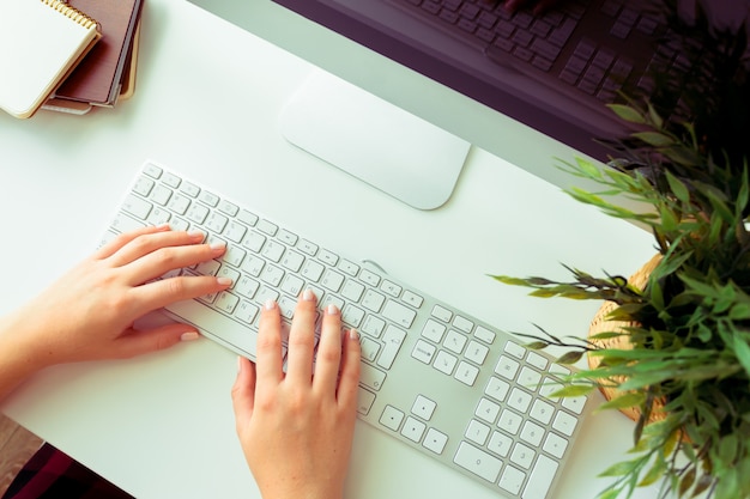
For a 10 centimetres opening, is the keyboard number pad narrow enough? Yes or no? yes
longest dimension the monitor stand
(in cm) 15.9 centimetres
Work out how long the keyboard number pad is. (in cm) 11.1 centimetres
